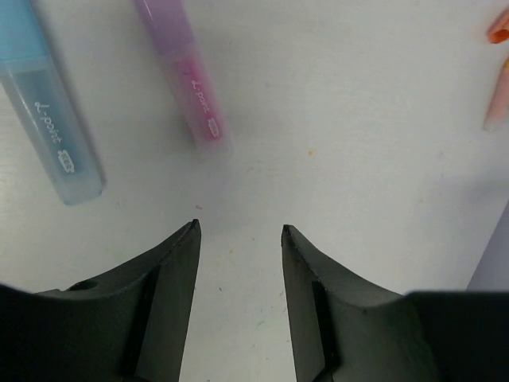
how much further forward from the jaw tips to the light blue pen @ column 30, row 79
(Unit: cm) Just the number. 4.7
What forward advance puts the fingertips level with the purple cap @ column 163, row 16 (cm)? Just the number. 9.4
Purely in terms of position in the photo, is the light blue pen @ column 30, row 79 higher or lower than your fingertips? higher
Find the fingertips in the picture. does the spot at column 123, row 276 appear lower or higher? lower
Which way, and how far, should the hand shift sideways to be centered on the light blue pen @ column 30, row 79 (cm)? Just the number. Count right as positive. -9.7
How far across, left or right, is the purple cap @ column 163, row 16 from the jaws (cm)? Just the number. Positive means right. -4.3
